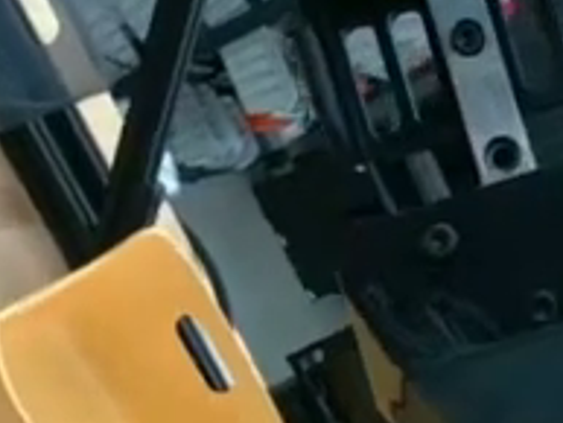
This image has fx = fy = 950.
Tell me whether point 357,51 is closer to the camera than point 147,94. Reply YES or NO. YES
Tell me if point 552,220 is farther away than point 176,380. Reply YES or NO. NO
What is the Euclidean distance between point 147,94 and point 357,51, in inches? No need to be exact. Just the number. 13
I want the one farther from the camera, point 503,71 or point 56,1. point 56,1
